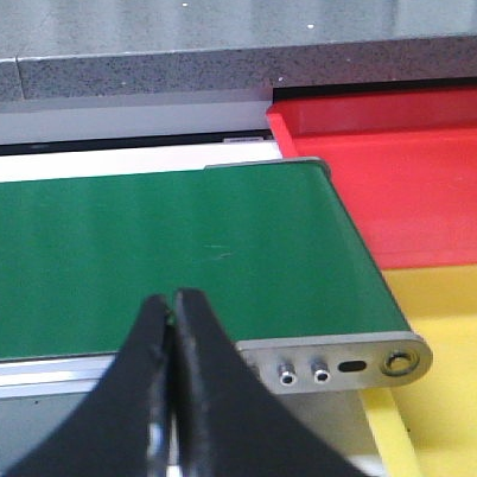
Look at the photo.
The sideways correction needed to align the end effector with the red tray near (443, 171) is 8.6 inches right.
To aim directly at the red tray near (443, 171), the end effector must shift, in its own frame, down.
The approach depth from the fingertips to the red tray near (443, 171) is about 14.0 inches.
